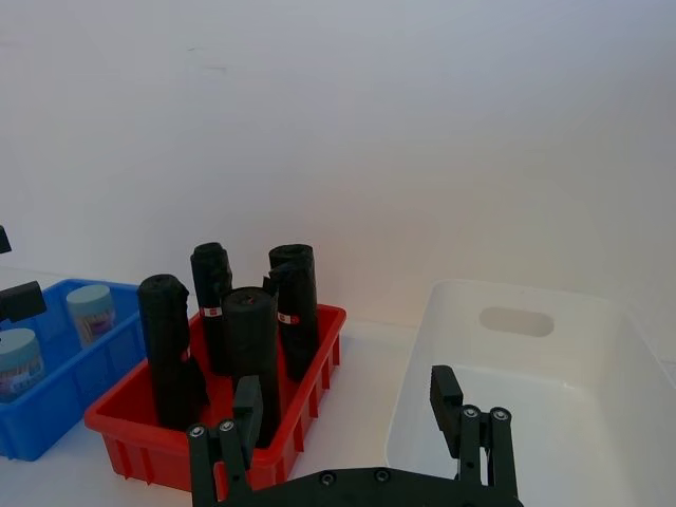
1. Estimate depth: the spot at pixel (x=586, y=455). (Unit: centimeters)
37.3 centimeters
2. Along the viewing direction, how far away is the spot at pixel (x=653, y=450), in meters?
0.313 meters
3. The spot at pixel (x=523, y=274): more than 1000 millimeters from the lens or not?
no
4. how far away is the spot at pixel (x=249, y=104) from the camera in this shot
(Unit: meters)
0.550 meters
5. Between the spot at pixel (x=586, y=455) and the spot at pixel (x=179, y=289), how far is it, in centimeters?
39.8 centimeters
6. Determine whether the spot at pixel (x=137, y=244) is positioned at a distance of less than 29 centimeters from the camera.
no
